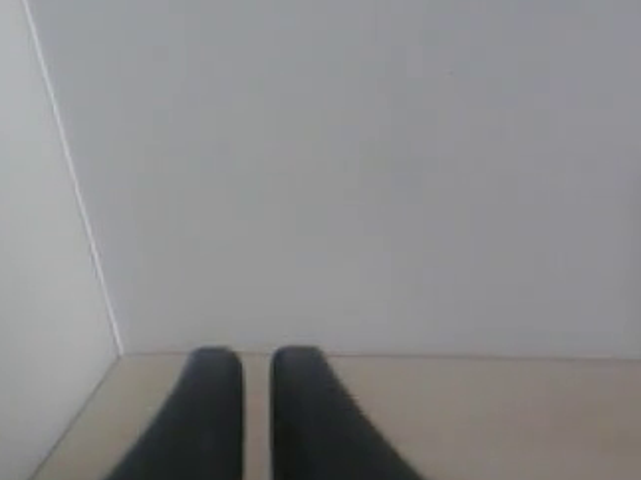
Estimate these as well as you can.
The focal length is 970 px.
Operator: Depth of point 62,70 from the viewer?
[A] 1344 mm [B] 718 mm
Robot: B
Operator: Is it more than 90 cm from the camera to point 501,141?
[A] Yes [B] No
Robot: B
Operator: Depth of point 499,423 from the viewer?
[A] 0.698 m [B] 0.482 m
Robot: A
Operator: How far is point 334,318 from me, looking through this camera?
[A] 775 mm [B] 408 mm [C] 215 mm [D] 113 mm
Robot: A
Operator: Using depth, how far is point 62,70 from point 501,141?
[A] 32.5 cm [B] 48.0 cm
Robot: A
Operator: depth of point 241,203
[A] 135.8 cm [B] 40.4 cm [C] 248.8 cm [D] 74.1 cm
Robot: D
